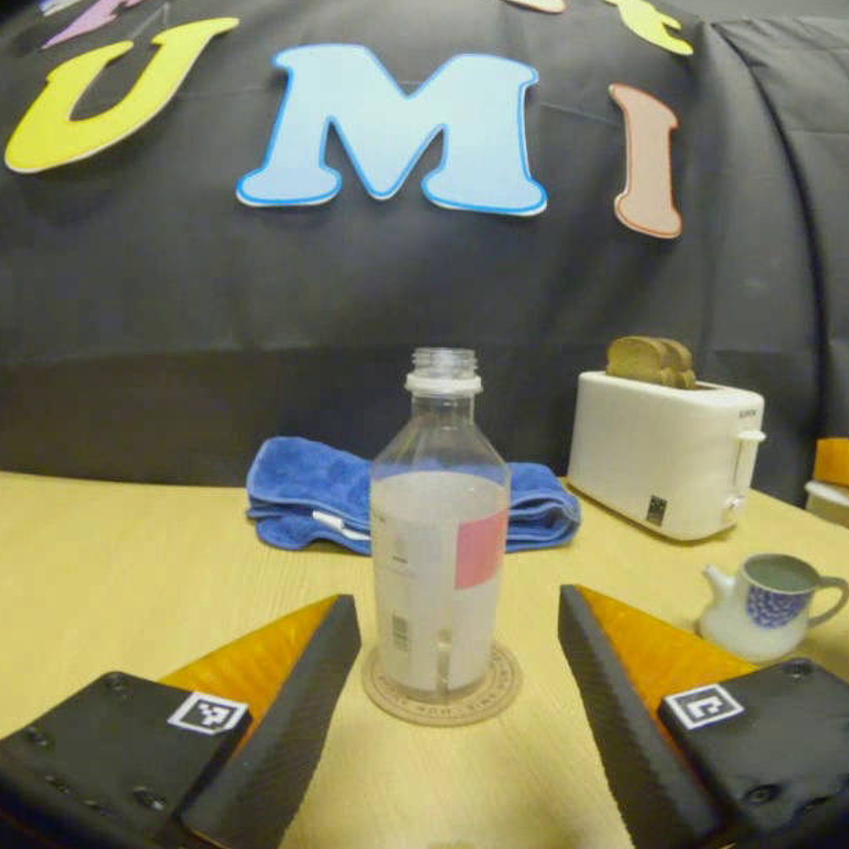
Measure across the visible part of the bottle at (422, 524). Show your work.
Actual size ≈ 5.4 cm
Edges: (372, 524), (506, 524)
Size in pixels = 506 − 372 = 134 px
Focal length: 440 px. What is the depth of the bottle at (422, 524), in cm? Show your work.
Distance = focal length × actual size / size in pixels = 440 × 5.4 / 134 = 17.7 cm
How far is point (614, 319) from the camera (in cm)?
55.8
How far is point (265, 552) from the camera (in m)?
0.350
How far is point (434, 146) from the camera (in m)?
0.449
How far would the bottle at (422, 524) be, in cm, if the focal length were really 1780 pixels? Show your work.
Distance = focal length × actual size / size in pixels = 1780 × 5.4 / 134 = 71.7 cm
